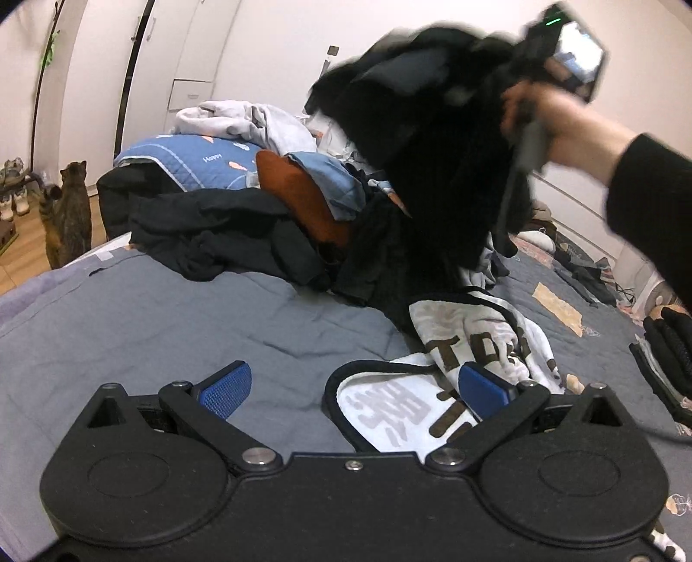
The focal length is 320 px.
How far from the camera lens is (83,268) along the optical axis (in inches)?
12.43

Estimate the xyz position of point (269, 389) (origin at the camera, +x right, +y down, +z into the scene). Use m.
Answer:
(-0.085, 0.106, 0.301)

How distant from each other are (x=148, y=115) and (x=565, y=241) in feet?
8.19

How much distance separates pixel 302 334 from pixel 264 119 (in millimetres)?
785

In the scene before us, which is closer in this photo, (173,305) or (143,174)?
(173,305)

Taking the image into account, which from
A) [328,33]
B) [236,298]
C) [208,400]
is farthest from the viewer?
[328,33]

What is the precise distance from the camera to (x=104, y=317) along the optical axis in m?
0.28

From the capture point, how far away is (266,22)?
152.6 centimetres

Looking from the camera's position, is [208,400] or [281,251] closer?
[208,400]

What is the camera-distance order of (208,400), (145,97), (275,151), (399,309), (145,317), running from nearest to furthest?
1. (208,400)
2. (145,317)
3. (399,309)
4. (275,151)
5. (145,97)

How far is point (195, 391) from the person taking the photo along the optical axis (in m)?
0.10

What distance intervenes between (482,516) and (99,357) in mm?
339

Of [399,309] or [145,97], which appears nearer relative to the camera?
[399,309]

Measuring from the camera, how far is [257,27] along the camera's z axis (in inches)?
61.03

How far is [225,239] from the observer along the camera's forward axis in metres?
0.45

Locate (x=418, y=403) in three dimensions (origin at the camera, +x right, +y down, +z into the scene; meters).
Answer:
(0.069, 0.133, 0.332)

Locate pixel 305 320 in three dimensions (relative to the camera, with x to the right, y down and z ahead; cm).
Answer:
(-6.3, 4.9, 40.9)

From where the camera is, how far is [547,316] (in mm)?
726

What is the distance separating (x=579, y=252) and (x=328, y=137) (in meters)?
1.62

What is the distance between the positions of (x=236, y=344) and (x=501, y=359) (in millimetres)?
317

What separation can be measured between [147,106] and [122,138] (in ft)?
0.77

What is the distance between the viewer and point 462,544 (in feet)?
0.12

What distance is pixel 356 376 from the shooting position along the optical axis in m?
0.34
